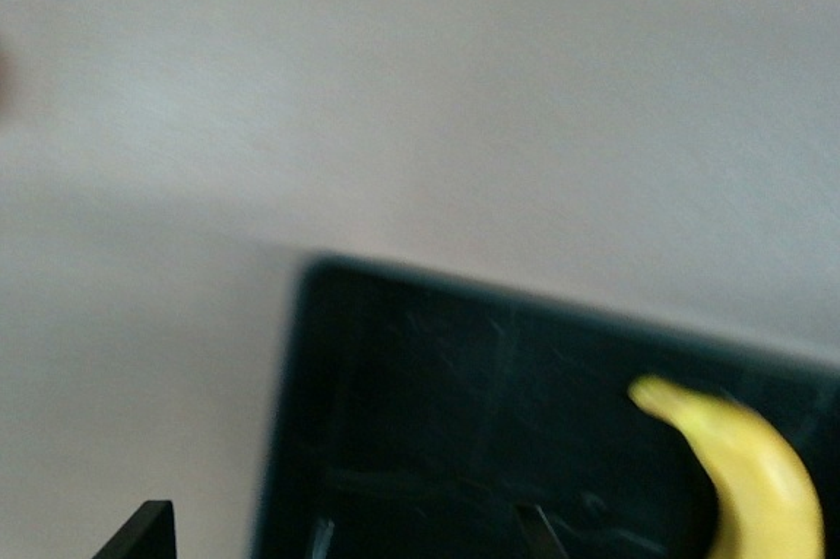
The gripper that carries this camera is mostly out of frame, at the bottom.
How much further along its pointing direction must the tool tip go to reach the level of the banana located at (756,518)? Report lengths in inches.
3.8
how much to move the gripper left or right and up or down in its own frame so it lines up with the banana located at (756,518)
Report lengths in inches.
right by 7.4 / down by 1.5
